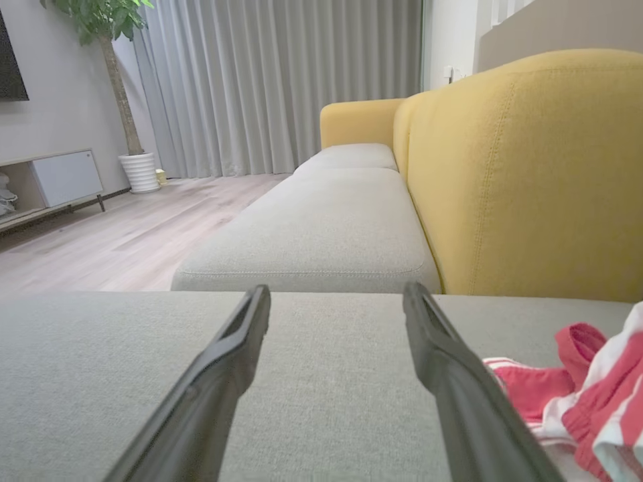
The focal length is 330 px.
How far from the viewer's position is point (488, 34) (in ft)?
4.617

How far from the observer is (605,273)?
484mm

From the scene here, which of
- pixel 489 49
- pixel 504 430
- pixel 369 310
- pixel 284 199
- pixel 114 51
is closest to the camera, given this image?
pixel 504 430

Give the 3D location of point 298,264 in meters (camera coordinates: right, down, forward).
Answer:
(-0.045, 0.046, 0.648)

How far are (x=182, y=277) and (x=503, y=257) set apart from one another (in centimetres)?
60.0

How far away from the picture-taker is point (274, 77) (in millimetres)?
3597

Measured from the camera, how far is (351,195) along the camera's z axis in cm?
102.7

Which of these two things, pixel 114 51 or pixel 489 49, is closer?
pixel 489 49

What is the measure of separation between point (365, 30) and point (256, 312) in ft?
12.783

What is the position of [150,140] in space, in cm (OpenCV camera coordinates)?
(-193.8, -113.8, 387.5)

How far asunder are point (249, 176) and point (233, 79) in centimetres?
101.1

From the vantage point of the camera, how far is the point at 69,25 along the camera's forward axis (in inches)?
112.49

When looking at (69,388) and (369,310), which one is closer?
(69,388)

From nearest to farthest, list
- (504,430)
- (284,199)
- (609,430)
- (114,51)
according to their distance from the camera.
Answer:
1. (504,430)
2. (609,430)
3. (284,199)
4. (114,51)

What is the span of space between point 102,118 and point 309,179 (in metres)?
2.797

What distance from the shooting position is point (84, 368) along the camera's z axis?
0.341 m

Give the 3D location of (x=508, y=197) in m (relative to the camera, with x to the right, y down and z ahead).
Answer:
(0.274, -0.064, 0.479)

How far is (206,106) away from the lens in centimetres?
379.1

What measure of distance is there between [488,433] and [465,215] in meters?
0.533

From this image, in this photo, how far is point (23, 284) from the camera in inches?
59.37

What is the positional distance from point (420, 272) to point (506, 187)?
21.6cm

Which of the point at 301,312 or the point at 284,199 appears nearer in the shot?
the point at 301,312

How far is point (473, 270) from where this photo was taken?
0.548 m
